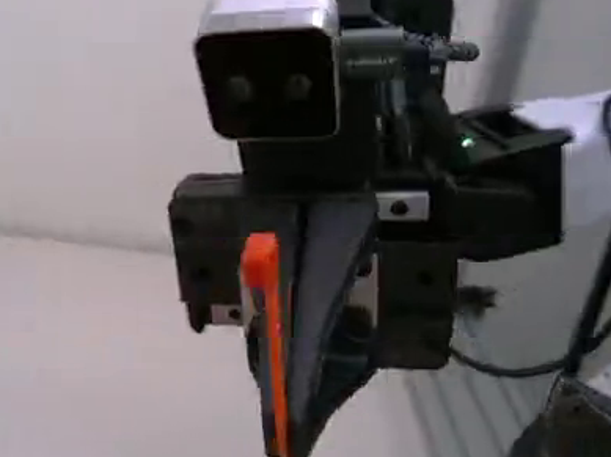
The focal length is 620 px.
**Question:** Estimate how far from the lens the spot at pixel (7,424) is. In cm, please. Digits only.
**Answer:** 60.1

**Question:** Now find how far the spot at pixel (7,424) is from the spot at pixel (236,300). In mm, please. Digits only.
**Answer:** 488

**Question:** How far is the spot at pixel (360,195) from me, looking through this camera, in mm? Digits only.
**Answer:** 208

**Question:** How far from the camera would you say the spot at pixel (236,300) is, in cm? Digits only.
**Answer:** 23.4

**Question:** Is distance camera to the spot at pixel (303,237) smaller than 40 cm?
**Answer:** yep

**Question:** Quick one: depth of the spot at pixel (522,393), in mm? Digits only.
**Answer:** 745

